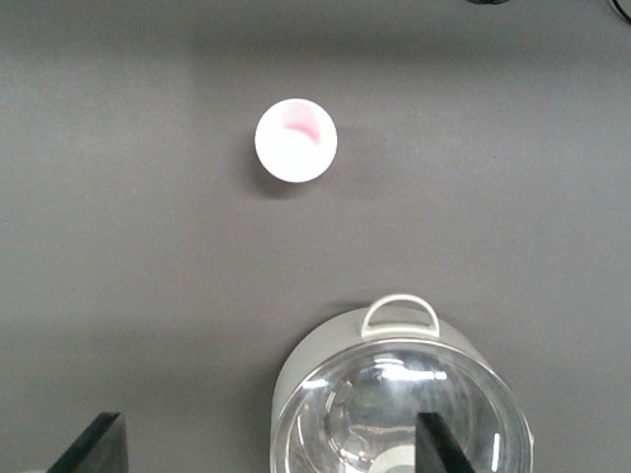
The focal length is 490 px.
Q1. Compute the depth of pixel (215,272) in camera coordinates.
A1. Approximately 0.559 m.

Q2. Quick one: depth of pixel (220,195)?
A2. Approximately 0.552 m.

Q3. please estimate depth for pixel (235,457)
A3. Approximately 0.579 m.

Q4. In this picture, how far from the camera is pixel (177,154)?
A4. Approximately 0.547 m.

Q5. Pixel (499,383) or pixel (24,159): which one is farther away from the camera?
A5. Pixel (24,159).

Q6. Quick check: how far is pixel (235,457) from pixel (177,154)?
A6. Approximately 0.364 m.

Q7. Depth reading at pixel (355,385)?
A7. Approximately 0.542 m.

